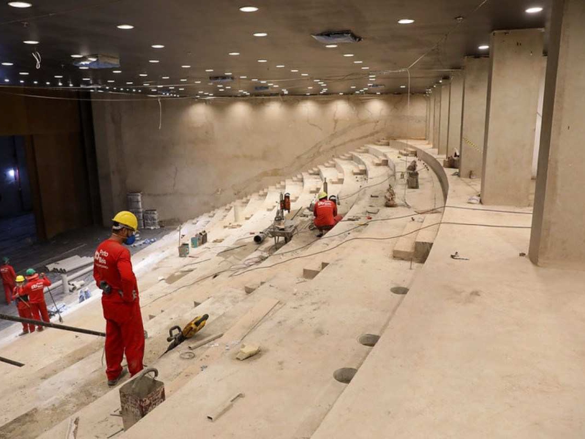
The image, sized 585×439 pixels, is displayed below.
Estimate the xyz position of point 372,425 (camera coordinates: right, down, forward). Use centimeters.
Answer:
(36, 94, 215)

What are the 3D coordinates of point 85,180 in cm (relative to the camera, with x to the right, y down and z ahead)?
(-897, -169, 1991)

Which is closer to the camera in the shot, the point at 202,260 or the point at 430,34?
the point at 430,34

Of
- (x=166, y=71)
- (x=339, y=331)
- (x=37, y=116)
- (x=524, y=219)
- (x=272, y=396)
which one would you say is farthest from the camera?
(x=37, y=116)

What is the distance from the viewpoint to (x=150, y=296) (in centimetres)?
783

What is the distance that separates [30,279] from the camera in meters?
8.70

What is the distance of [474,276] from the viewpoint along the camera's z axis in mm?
3890

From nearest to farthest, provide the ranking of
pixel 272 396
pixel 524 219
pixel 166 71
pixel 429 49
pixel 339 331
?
pixel 272 396, pixel 339 331, pixel 524 219, pixel 429 49, pixel 166 71

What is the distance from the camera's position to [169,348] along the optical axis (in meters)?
4.48

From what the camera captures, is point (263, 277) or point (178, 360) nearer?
point (178, 360)

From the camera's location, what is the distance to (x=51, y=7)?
4.33m

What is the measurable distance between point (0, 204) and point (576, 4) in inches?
923

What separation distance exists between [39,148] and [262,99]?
872cm

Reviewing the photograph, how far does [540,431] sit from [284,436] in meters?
1.21

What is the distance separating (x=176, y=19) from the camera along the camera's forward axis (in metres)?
5.08

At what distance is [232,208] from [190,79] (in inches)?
277

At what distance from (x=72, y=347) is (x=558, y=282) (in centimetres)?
548

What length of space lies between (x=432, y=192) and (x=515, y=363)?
681cm

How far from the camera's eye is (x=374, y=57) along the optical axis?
8630mm

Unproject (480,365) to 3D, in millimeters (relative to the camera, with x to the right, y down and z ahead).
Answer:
(1032, 803, 2587)

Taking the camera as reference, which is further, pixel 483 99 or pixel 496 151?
pixel 483 99

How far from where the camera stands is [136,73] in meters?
10.2

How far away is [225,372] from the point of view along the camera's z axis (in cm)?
315
